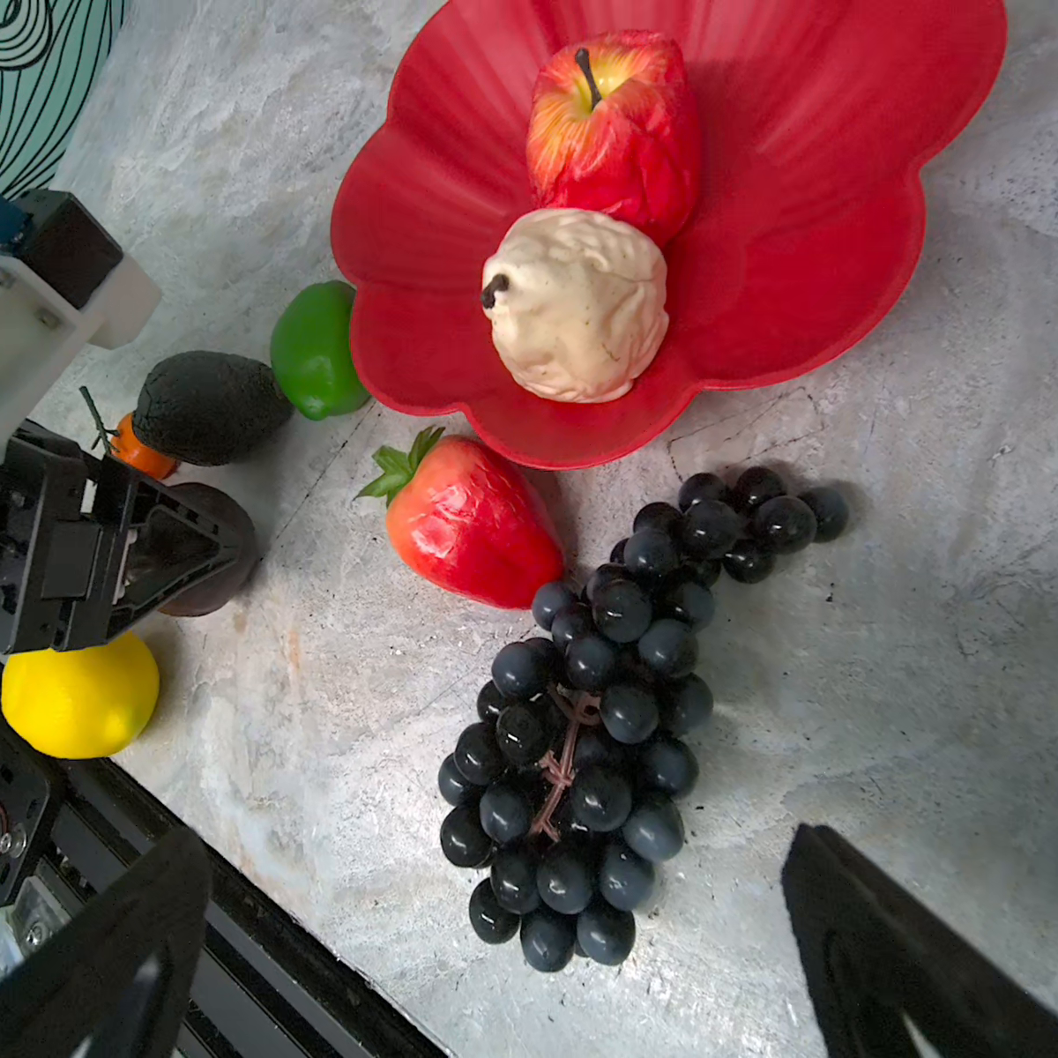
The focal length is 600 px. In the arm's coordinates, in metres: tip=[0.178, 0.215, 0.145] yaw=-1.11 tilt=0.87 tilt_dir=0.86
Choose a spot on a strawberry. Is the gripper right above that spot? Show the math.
Strawberry: pixel (473, 534)
Where the gripper would land: (624, 799)
Error right in the picture ≈ -0.051 m
Error up in the picture ≈ 0.083 m
Picture right, in the arm's axes = (cos(yaw), sin(yaw)) = (cos(-1.11), sin(-1.11)) = (0.445, -0.896)
Picture up, in the arm's axes = (-sin(yaw), cos(yaw)) = (0.896, 0.445)
Move = error right × picture right + error up × picture up = -0.051 × (0.445, -0.896) + 0.083 × (0.896, 0.445) = (0.052, 0.083) m
Target = tip + move = (0.178, 0.215) + (0.052, 0.083) = (0.230, 0.298) m
Length of the move = √(0.052² + 0.083²) = 0.098 m
Lined up (within 0.02 m)? 0.098 ≥ 0.02, so no
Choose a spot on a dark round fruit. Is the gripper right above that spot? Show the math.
Dark round fruit: pixel (785, 523)
Where the gripper would land: (624, 799)
Error right in the picture ≈ 0.054 m
Error up in the picture ≈ 0.077 m
Picture right, in the arm's axes = (cos(yaw), sin(yaw)) = (cos(-1.11), sin(-1.11)) = (0.445, -0.896)
Picture up, in the arm's axes = (-sin(yaw), cos(yaw)) = (0.896, 0.445)
Move = error right × picture right + error up × picture up = 0.054 × (0.445, -0.896) + 0.077 × (0.896, 0.445) = (0.093, -0.014) m
Target = tip + move = (0.178, 0.215) + (0.093, -0.014) = (0.271, 0.201) m
Length of the move = √(0.093² + (-0.014)²) = 0.094 m
Lined up (within 0.02 m)? 0.094 ≥ 0.02, so no
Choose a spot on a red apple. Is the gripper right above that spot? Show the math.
Red apple: pixel (614, 119)
Where the gripper would land: (624, 799)
Error right in the picture ≈ 0.019 m
Error up in the picture ≈ 0.207 m
Picture right, in the arm's axes = (cos(yaw), sin(yaw)) = (cos(-1.11), sin(-1.11)) = (0.445, -0.896)
Picture up, in the arm's axes = (-sin(yaw), cos(yaw)) = (0.896, 0.445)
Move = error right × picture right + error up × picture up = 0.019 × (0.445, -0.896) + 0.207 × (0.896, 0.445) = (0.194, 0.075) m
Target = tip + move = (0.178, 0.215) + (0.194, 0.075) = (0.372, 0.290) m
Length of the move = √(0.194² + 0.075²) = 0.208 m
Lined up (within 0.02 m)? 0.208 ≥ 0.02, so no
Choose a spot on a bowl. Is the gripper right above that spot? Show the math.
Bowl: pixel (838, 90)
Where the gripper would land: (624, 799)
Error right in the picture ≈ 0.095 m
Error up in the picture ≈ 0.235 m
Picture right, in the arm's axes = (cos(yaw), sin(yaw)) = (cos(-1.11), sin(-1.11)) = (0.445, -0.896)
Picture up, in the arm's axes = (-sin(yaw), cos(yaw)) = (0.896, 0.445)
Move = error right × picture right + error up × picture up = 0.095 × (0.445, -0.896) + 0.235 × (0.896, 0.445) = (0.253, 0.019) m
Target = tip + move = (0.178, 0.215) + (0.253, 0.019) = (0.431, 0.234) m
Length of the move = √(0.253² + 0.019²) = 0.254 m
Lined up (within 0.02 m)? 0.254 ≥ 0.02, so no
